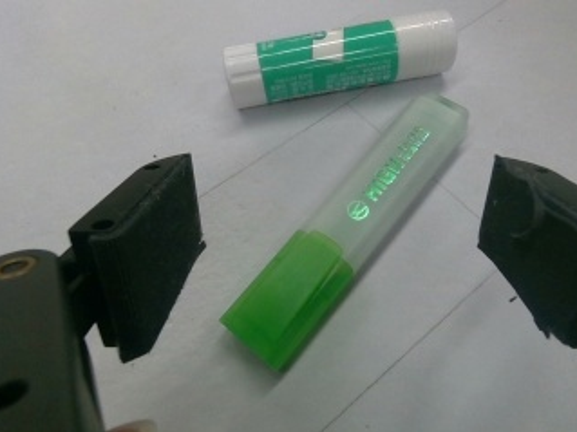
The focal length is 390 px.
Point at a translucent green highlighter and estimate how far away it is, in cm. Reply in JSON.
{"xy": [275, 315], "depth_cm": 11.8}
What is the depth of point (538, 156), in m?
0.156
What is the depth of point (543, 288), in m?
0.083
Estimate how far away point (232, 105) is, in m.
0.177
